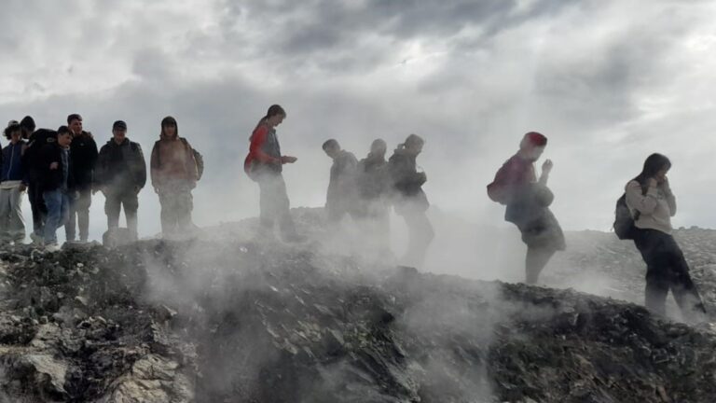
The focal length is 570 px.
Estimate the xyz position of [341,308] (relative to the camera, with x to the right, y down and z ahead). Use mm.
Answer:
(-153, 1003, 5352)

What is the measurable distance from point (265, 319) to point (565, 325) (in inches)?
116

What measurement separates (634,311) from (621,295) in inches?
101

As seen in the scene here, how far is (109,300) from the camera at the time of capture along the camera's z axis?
5.04 meters

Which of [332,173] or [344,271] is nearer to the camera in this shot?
[344,271]

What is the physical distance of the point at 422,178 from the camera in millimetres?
7945

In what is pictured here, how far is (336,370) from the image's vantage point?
455cm

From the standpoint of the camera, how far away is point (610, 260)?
10.9 metres

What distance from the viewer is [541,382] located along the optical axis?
4.98m

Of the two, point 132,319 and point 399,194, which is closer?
point 132,319

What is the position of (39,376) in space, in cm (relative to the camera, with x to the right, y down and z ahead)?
(-226, 124, 405)

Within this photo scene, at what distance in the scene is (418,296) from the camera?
589cm

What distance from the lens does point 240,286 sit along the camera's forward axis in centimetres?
538

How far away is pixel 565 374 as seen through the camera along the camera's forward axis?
509cm

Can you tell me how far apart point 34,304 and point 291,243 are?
11.1 feet

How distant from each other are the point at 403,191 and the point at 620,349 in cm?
348

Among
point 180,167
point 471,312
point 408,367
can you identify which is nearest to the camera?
point 408,367

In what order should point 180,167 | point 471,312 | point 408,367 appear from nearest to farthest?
point 408,367 → point 471,312 → point 180,167

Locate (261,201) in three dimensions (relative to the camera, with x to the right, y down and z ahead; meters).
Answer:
(-1.34, 0.01, 7.89)

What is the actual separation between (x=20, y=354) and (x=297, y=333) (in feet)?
6.84

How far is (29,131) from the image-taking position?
7902 mm

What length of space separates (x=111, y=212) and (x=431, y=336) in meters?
4.76

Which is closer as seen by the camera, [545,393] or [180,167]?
[545,393]
